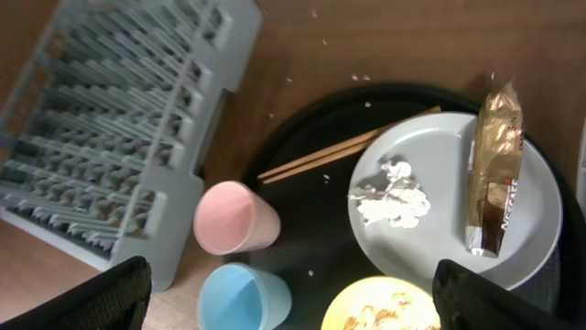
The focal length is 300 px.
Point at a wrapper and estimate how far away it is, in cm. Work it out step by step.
Location: (497, 157)
Opposite edges: (483, 256), (506, 83)
Span in pixels = √((506 - 483)² + (256 - 83)²) = 175 px
Actual span ≈ 16.8 cm
Depth = focal length · actual span / span in pixels = 300 · 16.8 / 175 = 28.8 cm
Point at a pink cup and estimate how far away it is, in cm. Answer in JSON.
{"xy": [236, 223], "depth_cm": 35.3}
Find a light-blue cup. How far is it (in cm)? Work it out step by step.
Location: (244, 296)
Opposite edges: (200, 296), (290, 296)
Span in pixels = 290 - 200 = 90 px
Actual span ≈ 9.8 cm
Depth = focal length · actual span / span in pixels = 300 · 9.8 / 90 = 32.7 cm
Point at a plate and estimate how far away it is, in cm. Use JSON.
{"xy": [428, 141], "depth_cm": 33.0}
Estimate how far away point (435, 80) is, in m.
0.357
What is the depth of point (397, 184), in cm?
32.8
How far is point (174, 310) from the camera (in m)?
0.409
